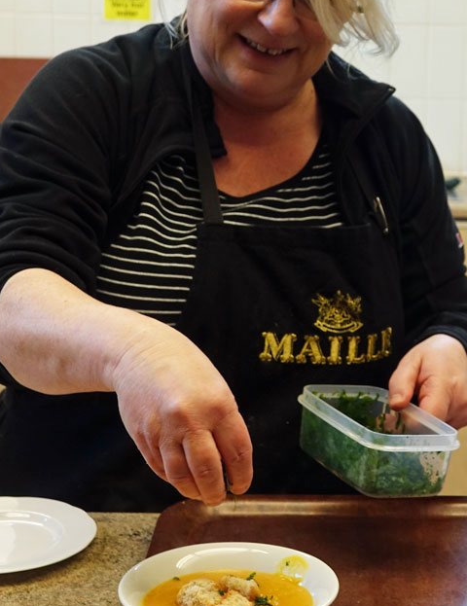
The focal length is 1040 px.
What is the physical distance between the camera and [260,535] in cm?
111

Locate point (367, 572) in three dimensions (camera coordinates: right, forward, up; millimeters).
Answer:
(130, 1031, -262)

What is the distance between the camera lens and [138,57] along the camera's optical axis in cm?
133

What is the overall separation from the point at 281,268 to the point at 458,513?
1.16 ft

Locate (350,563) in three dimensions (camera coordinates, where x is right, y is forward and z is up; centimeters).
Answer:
(12, 105, -26)

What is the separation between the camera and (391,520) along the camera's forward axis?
1.14 metres

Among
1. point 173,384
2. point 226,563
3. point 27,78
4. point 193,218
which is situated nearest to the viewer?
point 173,384

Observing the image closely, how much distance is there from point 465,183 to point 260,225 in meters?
1.74

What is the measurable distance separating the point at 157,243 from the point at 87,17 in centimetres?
180

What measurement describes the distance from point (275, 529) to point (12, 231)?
42 centimetres

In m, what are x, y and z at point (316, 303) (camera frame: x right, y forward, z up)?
(0.10, 1.31, 0.00)

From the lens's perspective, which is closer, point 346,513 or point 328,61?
point 346,513

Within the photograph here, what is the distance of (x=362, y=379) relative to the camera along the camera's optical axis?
1.34 metres

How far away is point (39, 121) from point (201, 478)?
53cm

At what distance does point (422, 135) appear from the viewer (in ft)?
4.75

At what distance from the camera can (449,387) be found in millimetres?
1239

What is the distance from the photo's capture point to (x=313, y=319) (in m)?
1.31

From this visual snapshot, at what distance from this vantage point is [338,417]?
1136mm

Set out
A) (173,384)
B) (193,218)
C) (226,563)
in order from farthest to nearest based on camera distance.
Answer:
1. (193,218)
2. (226,563)
3. (173,384)

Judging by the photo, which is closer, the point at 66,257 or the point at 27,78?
the point at 66,257

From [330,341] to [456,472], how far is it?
1.34 m

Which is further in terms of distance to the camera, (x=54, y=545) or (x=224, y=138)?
(x=224, y=138)

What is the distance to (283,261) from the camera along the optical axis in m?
1.29
